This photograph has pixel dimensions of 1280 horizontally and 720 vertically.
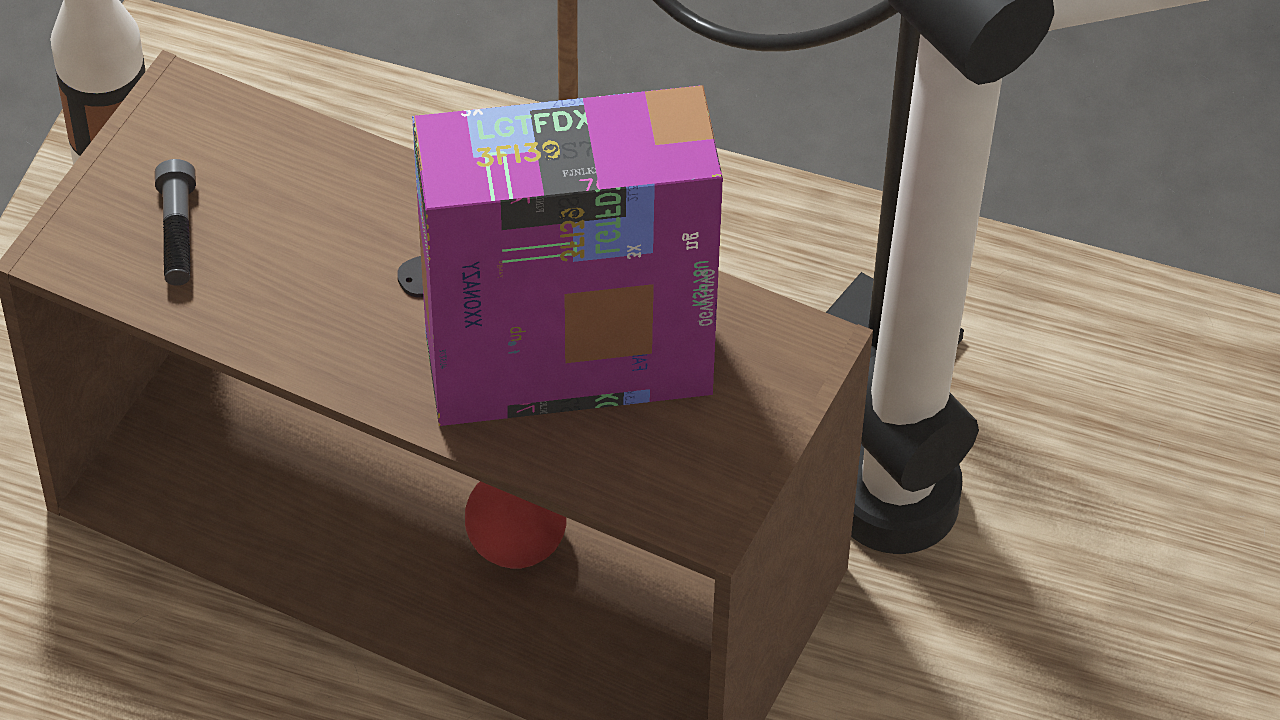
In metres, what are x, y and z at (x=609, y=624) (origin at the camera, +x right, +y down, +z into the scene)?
(-0.020, 0.170, 2.252)

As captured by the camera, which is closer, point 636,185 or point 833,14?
point 636,185

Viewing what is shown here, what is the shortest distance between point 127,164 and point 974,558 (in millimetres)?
606

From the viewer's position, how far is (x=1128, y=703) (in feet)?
7.325

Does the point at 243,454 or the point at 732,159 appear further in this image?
the point at 732,159

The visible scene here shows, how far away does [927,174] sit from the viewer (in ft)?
6.635

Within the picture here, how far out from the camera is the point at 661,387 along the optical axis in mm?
2040

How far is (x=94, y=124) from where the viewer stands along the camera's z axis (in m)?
2.403

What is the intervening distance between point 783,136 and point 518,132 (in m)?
1.787

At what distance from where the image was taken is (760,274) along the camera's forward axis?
2436 mm

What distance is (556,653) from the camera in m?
2.239

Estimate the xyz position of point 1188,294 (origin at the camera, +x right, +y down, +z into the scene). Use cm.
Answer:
(38.0, -4.5, 243.0)

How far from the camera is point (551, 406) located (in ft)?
6.691

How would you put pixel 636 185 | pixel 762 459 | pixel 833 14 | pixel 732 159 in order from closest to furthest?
pixel 636 185 → pixel 762 459 → pixel 732 159 → pixel 833 14

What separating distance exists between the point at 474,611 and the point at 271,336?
27.5 centimetres

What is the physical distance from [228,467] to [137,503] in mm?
65

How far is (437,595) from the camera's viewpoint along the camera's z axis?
226.4cm
